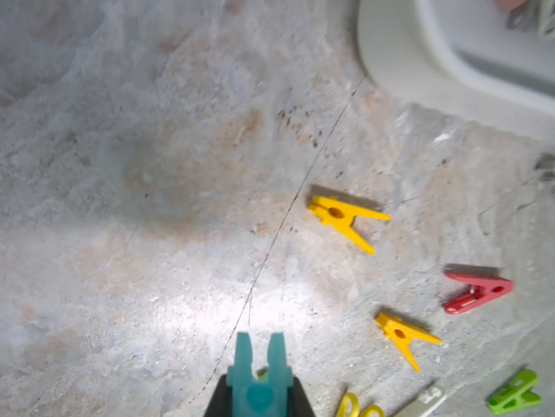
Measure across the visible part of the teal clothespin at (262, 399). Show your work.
Physical size ≈ 1.7 cm
Endpoints: (232, 399), (286, 399)
Size in the image = 286 − 232 = 54 px
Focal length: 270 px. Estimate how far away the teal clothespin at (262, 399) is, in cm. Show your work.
Distance from the camera = focal length × physical size ÷ size in the image = 270 × 1.7 ÷ 54 = 8.5 cm
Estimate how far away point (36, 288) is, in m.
0.16
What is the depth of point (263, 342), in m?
0.20
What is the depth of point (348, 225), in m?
0.18
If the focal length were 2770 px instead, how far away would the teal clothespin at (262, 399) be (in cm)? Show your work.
Distance from the camera = focal length × physical size ÷ size in the image = 2770 × 1.7 ÷ 54 = 87.2 cm
